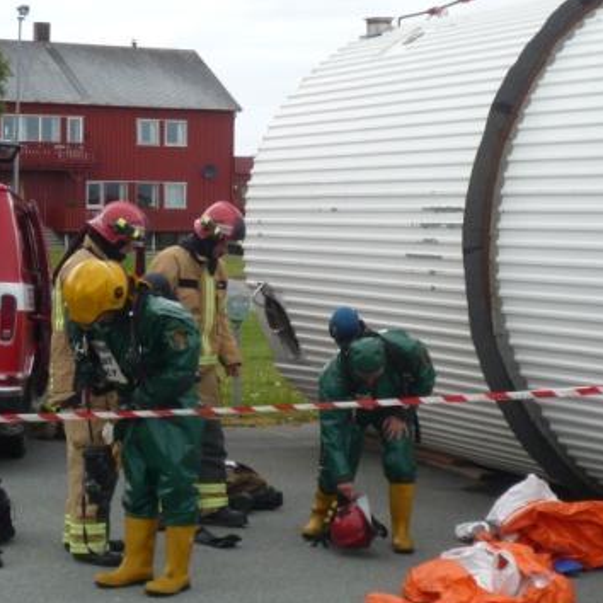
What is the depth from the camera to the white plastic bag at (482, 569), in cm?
656.2
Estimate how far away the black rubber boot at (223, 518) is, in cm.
835.2
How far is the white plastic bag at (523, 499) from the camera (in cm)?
762.1
